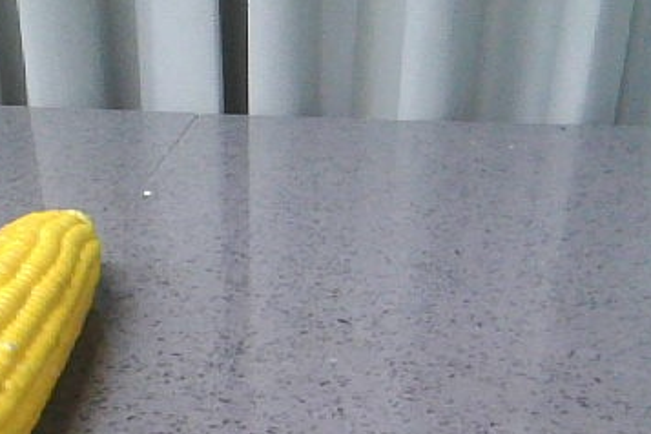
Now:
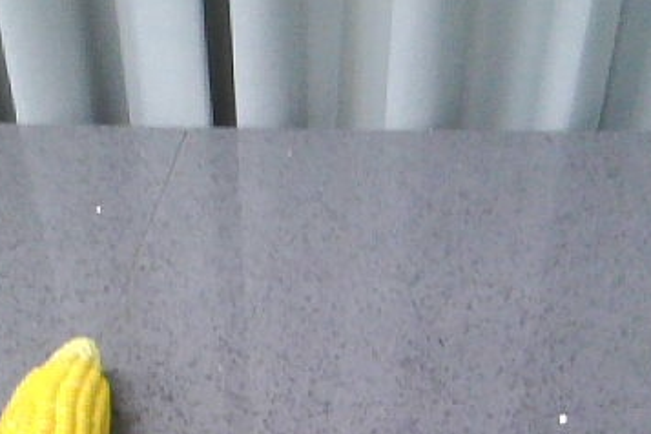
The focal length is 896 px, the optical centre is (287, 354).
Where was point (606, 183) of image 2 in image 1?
[625, 156]
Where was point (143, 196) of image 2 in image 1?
[150, 153]
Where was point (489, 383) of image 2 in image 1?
[511, 281]
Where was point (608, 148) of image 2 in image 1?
[624, 136]
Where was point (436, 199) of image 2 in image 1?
[451, 162]
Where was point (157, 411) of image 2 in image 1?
[151, 291]
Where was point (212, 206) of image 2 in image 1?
[220, 161]
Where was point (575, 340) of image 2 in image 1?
[602, 254]
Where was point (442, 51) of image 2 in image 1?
[456, 42]
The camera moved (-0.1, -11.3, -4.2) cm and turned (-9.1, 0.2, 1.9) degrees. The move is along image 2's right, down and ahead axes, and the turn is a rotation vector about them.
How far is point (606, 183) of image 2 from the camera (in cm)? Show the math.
Same point in image 1: (625, 156)
Lens distortion: small
Corrected for the turn = (625, 156) rotated by (9.1, -0.2, -1.9) degrees = (629, -12)
Shift in y = -12 − 183 = -195 px
Pixels from centre = -12 − 354 = -366 px
Depth = (focal length × move down − pixels from centre × move ahead) / shift = (896 × (-11.3) − (-366) × (-4.2)) / (-195) = (-10124.8 − 1537.2) / (-195) = -11662 / (-195) = 59.8 cm
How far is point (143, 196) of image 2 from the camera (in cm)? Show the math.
Same point in image 1: (150, 153)
Lens distortion: small
Corrected for the turn = (150, 153) rotated by (9.1, -0.2, -1.9) degrees = (130, 2)
Shift in y = 2 − 196 = -194 px
Pixels from centre = 2 − 354 = -352 px
Depth = (focal length × move down − pixels from centre × move ahead) / shift = (896 × (-11.3) − (-352) × (-4.2)) / (-194) = (-10124.8 − 1478.4) / (-194) = -11603.2 / (-194) = 59.8 cm
